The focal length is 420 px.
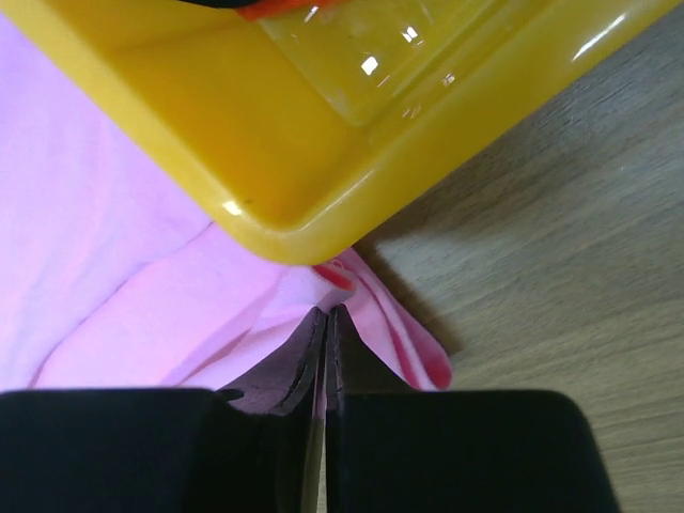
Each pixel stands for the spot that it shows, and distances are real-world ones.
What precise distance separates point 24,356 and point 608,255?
352 millimetres

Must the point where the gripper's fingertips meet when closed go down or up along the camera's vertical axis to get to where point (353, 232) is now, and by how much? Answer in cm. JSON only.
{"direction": "up", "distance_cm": 2.5}

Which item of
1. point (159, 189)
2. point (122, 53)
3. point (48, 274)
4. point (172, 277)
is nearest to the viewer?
point (122, 53)

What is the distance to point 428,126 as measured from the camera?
78mm

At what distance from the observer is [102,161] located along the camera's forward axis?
187 mm

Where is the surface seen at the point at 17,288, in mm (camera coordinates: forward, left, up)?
(258, 202, -18)

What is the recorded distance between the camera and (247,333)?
215 mm

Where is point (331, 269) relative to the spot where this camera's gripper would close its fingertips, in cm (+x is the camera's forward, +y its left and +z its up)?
(1.7, 0.0, 1.5)

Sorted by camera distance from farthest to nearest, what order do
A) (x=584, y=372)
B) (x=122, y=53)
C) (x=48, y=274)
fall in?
(x=48, y=274)
(x=584, y=372)
(x=122, y=53)

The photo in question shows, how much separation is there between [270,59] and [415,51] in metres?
0.044

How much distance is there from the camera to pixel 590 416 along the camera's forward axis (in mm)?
174

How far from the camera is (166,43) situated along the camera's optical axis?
0.103 m

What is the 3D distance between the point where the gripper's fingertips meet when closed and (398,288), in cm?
3.6

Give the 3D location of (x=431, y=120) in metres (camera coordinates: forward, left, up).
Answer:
(0.078, -0.016, 0.026)

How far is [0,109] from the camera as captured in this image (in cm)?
18.9

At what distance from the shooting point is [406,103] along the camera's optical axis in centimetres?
12.6

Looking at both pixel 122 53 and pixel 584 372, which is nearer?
pixel 122 53

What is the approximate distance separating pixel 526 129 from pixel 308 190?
6.9 centimetres

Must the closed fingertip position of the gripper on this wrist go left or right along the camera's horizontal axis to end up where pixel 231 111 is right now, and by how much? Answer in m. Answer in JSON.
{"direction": "left", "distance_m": 0.024}

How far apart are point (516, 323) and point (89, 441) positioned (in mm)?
156

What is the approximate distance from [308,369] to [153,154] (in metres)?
0.060

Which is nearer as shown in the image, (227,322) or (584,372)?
(584,372)

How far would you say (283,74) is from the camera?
13.1cm

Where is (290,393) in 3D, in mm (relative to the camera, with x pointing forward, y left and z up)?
(73, 9, -23)

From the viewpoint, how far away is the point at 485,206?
0.141 metres

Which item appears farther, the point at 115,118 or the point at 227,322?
the point at 227,322

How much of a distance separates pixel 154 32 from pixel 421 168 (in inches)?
2.94
